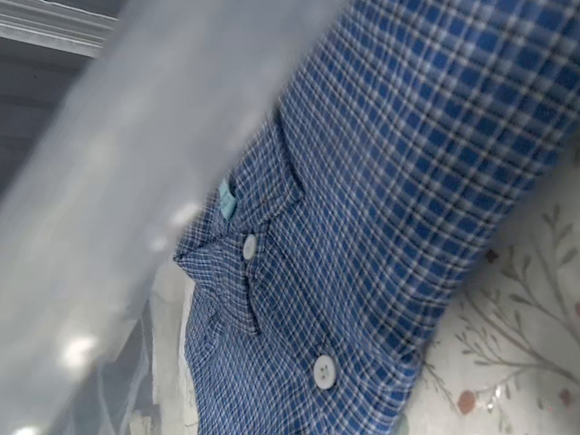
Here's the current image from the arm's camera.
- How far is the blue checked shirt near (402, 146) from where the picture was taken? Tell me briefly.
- Its depth is about 13.0 cm.
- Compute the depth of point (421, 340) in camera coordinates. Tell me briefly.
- 12.9 cm.
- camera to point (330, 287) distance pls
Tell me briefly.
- I'd estimate 16.4 cm.
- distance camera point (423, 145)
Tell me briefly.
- I'd estimate 12.4 cm.
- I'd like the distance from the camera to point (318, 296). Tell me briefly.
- It's roughly 17.1 cm from the lens.
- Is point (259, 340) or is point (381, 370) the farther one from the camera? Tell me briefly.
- Point (259, 340) is further.
